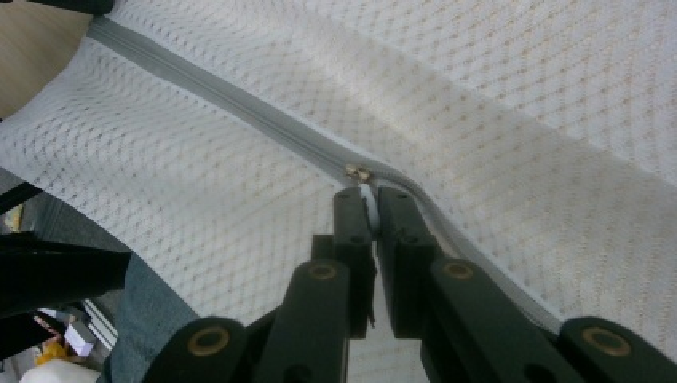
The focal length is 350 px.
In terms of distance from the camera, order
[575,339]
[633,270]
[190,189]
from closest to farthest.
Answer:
1. [575,339]
2. [633,270]
3. [190,189]

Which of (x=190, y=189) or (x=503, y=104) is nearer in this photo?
(x=503, y=104)

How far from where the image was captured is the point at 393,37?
0.142 m

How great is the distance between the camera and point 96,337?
1.132 meters

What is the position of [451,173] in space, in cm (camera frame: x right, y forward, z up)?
(4.4, 13.5, 0.7)

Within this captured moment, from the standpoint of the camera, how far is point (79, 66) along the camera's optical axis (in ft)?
0.658

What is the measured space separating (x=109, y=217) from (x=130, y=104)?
6.3 cm

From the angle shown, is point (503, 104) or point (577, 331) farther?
point (503, 104)

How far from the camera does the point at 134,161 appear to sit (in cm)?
17.9

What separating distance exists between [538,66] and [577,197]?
0.163ft

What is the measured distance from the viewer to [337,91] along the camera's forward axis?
0.512ft

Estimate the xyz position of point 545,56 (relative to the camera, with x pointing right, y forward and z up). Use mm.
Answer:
(76, 126, 49)

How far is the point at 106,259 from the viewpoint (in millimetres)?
390

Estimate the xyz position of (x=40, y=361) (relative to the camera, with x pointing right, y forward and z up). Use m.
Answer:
(-0.955, 1.110, -0.548)

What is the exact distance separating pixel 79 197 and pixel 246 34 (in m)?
0.127

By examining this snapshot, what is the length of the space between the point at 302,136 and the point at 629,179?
0.408 feet

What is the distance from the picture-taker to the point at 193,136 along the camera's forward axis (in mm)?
175

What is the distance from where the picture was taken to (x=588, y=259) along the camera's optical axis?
0.121 meters

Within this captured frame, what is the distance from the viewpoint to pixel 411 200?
96 millimetres

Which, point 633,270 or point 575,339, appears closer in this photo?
point 575,339

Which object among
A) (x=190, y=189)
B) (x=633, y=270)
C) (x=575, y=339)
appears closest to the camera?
(x=575, y=339)

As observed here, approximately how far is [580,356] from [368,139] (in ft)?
0.349

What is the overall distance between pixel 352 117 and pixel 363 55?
0.027m
